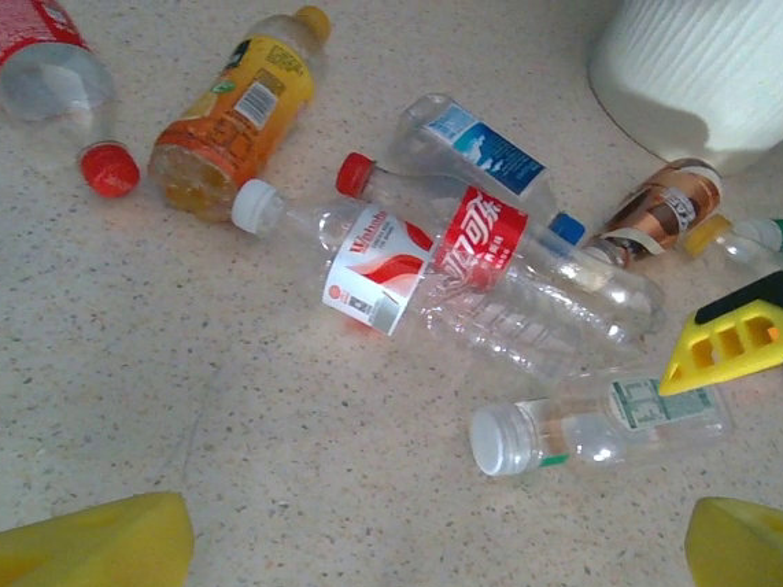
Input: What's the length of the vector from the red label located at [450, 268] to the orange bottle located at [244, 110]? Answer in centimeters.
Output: Straight-line distance, the red label located at [450, 268] to the orange bottle located at [244, 110]: 16.3 cm.
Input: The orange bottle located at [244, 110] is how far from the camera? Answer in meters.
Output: The range from the camera to the orange bottle located at [244, 110] is 0.333 m.
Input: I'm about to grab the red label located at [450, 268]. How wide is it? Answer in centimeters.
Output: A grasp on the red label located at [450, 268] requires a jaw opening of about 4.5 cm.
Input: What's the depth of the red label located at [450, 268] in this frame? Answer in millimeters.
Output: The red label located at [450, 268] has a depth from the camera of 353 mm.
